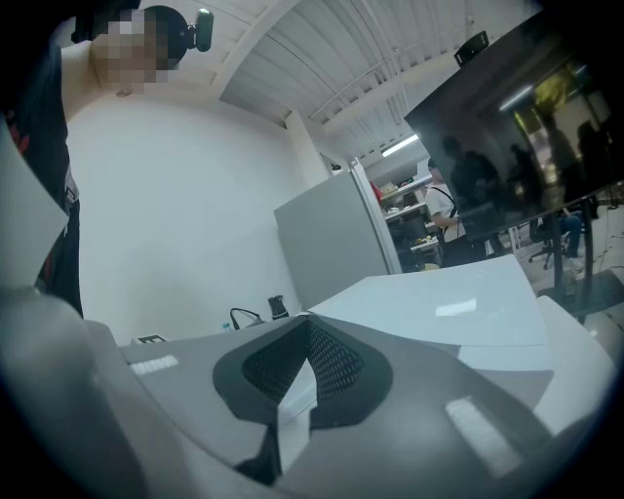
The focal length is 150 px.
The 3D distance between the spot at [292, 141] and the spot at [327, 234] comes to 1443 millimetres.
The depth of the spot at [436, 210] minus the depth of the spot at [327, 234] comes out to 460 millimetres.
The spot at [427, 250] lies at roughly 2040 millimetres from the camera.
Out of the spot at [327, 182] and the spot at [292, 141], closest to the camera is the spot at [327, 182].
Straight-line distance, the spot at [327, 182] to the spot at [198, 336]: 927 millimetres.
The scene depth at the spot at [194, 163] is 678 millimetres.
